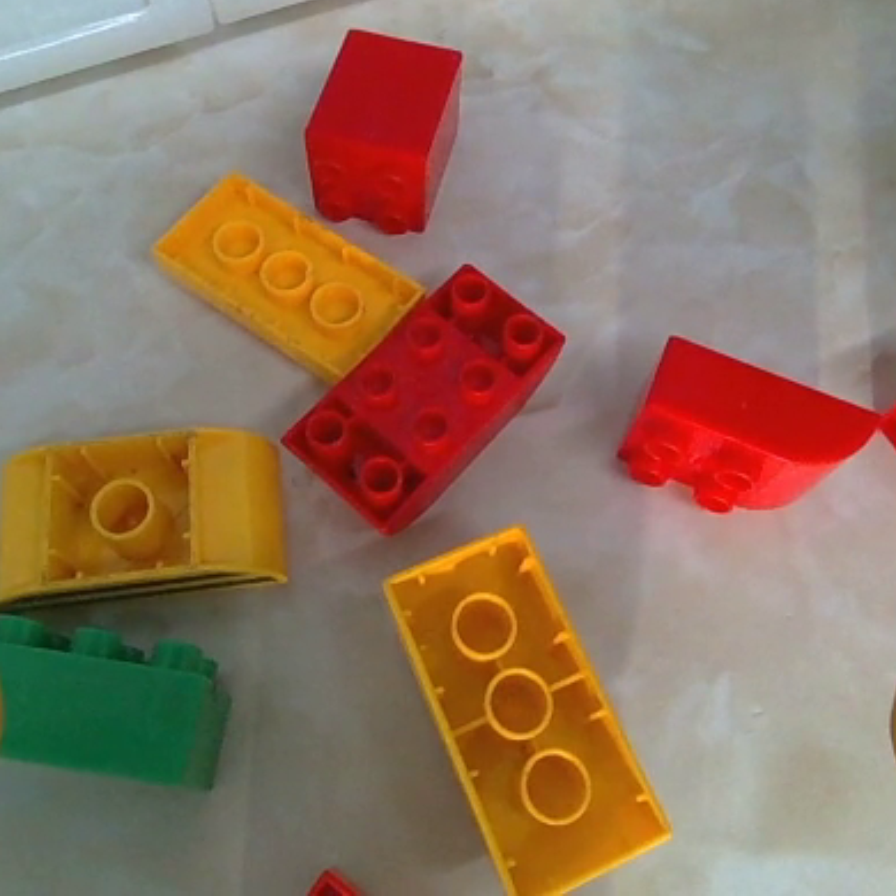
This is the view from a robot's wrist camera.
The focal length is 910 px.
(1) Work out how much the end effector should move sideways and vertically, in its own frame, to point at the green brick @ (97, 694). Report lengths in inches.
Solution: left: 2.5 inches, down: 2.2 inches
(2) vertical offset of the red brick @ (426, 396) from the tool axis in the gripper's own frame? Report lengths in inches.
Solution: down: 1.1 inches
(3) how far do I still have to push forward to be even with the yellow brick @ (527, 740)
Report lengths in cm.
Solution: 5.3 centimeters
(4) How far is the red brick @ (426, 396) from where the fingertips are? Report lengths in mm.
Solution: 113 millimeters
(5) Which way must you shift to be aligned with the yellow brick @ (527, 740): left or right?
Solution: right
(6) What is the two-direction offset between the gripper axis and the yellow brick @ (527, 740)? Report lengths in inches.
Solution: right: 0.6 inches, down: 2.7 inches
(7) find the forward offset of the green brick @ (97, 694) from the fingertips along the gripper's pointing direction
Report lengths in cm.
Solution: 4.9 centimeters
